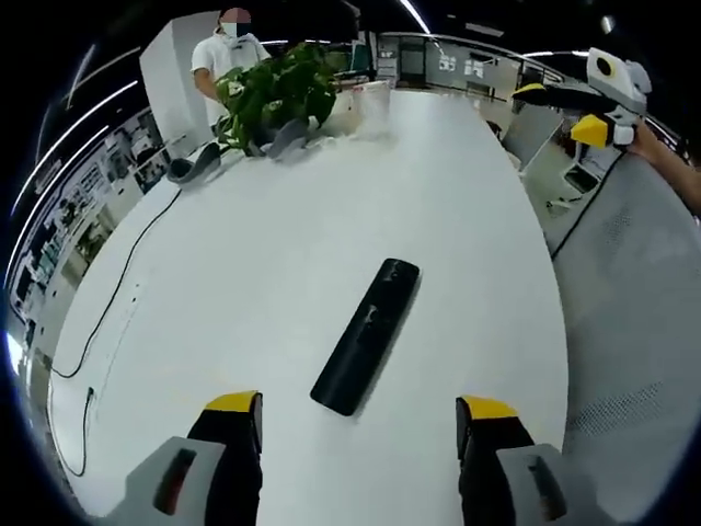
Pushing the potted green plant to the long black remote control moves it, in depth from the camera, closer
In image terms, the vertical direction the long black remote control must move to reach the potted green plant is up.
